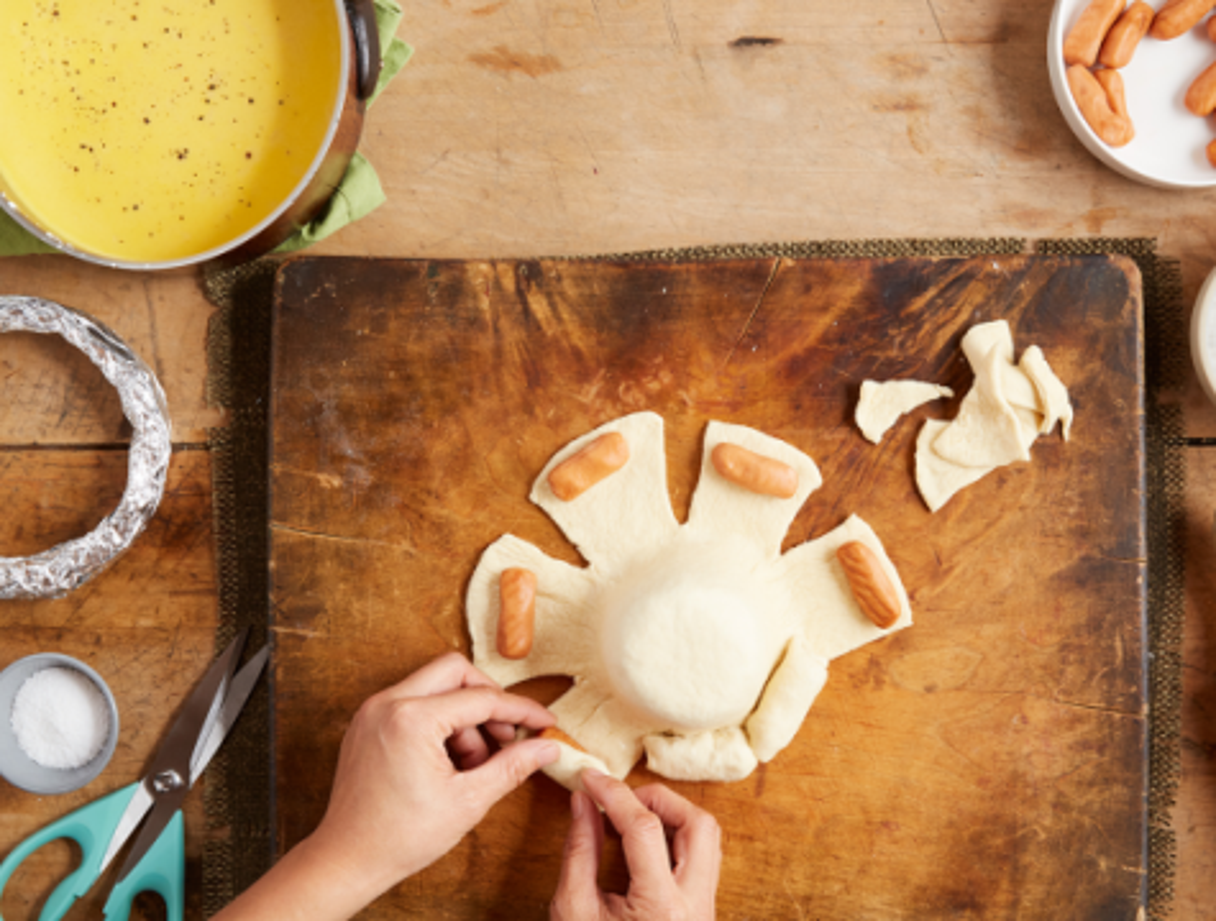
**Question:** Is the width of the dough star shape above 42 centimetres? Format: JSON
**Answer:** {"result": false}

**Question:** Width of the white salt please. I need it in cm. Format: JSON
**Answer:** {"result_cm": 5.4}

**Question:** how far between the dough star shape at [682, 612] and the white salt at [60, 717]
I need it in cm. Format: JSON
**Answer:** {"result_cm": 36.6}

